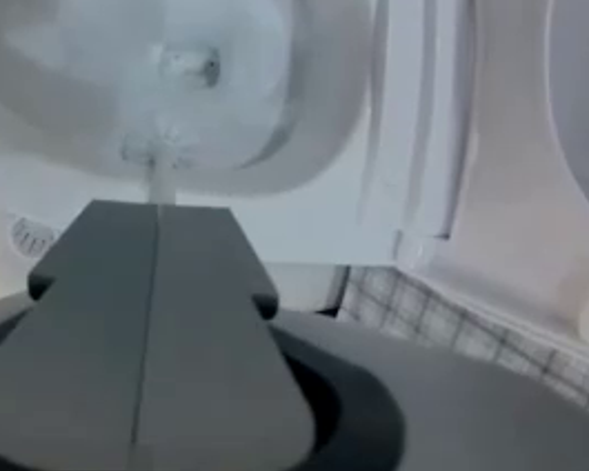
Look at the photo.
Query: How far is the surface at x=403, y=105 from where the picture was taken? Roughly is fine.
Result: Estimated at 11 inches.
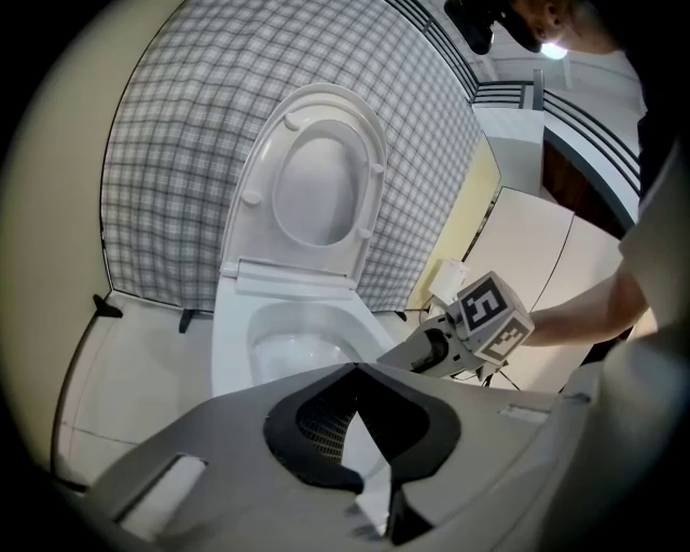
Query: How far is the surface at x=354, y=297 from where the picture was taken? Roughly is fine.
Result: Estimated at 19 inches.
